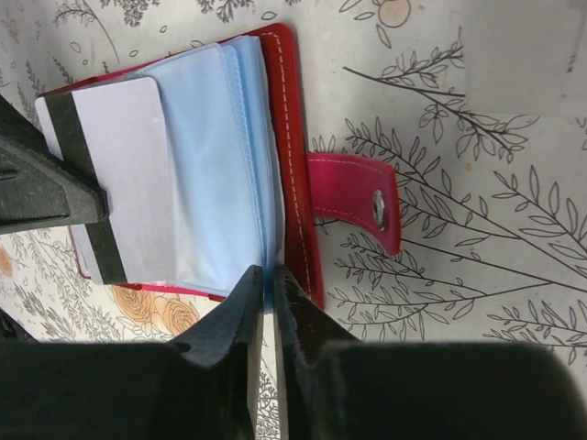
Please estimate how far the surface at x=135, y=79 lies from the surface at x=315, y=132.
about 7.4 centimetres

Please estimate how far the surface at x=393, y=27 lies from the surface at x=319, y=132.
about 3.7 centimetres

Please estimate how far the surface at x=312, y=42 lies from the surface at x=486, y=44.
about 4.9 centimetres

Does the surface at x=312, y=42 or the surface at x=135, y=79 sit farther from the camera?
the surface at x=135, y=79

